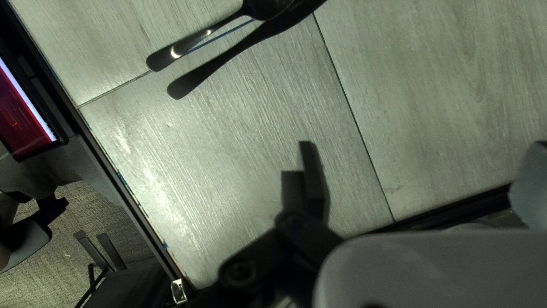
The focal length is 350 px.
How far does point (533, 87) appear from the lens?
1.291 feet

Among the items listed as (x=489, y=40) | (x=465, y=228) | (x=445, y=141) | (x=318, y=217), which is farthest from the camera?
(x=465, y=228)

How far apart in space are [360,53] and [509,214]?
0.927ft

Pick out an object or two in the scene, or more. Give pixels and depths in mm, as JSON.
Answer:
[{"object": "screen", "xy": [3, 84], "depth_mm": 426}]

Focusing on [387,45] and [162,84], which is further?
[162,84]

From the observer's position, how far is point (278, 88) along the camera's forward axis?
1.345 ft

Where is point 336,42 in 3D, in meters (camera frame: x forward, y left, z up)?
(0.388, -0.069, 0.122)

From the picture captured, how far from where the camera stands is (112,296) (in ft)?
4.625

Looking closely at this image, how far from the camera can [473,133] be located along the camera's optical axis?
1.368 ft

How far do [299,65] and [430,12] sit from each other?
14.8 cm

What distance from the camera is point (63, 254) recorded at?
5.276 ft

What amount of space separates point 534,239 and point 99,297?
1671mm

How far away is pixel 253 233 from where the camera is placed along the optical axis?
0.485 meters

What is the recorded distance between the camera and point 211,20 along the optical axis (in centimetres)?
38.6

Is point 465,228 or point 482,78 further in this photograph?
point 465,228

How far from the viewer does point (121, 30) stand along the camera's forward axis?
1.296 ft

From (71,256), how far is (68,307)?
12.71 inches

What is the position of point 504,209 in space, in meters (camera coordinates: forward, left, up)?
(0.440, -0.288, -0.069)
